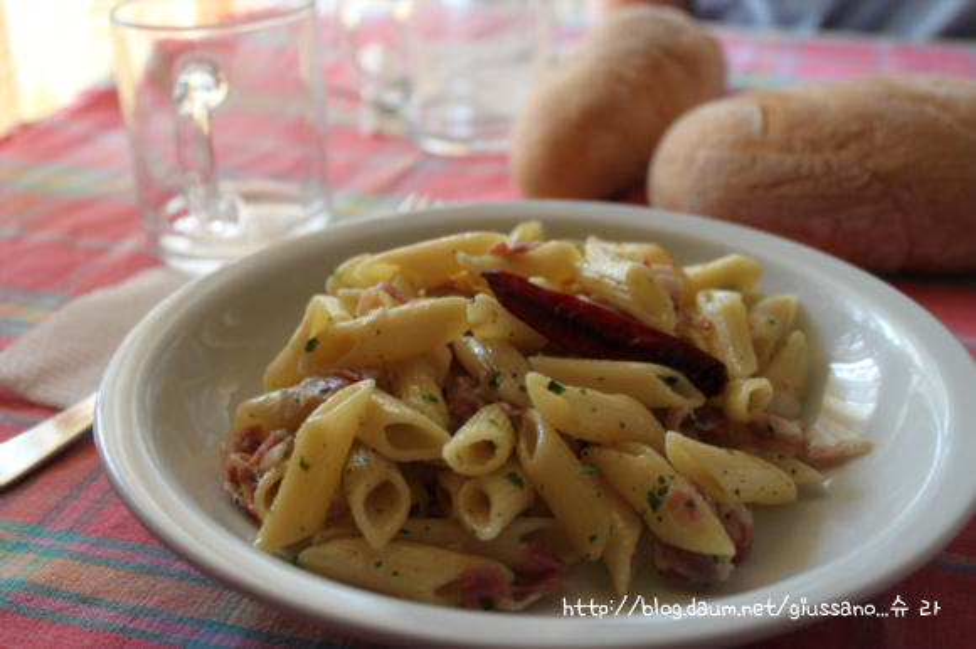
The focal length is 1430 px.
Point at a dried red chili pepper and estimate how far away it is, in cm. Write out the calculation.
Position in the image: (603, 330)
Edge pixels: (482, 276), (727, 379)
Size in the image = sqrt((727 - 482)^2 + (379 - 276)^2) = 266 px
Real size ≈ 7.4 cm
Depth = focal length * real size / size in the image = 1430 * 7.4 / 266 = 39.8 cm
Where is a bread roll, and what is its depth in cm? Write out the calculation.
Position in the image: (613, 103)
Edge pixels: (520, 189), (697, 24)
Size in the image = sqrt((697 - 520)^2 + (189 - 24)^2) = 242 px
Real size ≈ 9.8 cm
Depth = focal length * real size / size in the image = 1430 * 9.8 / 242 = 57.9 cm
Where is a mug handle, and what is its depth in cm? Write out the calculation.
Position in the image: (199, 145)
Edge pixels: (192, 59), (214, 234)
Size in the image = sqrt((214 - 192)^2 + (234 - 59)^2) = 176 px
Real size ≈ 6.3 cm
Depth = focal length * real size / size in the image = 1430 * 6.3 / 176 = 51.2 cm
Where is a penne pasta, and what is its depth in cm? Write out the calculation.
Position in the image: (524, 417)
Edge pixels: (226, 448), (867, 443)
Size in the image = sqrt((867 - 226)^2 + (448 - 443)^2) = 641 px
Real size ≈ 17.0 cm
Depth = focal length * real size / size in the image = 1430 * 17.0 / 641 = 37.9 cm
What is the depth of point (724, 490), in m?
0.369
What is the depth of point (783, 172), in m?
0.507
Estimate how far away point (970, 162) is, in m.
0.496
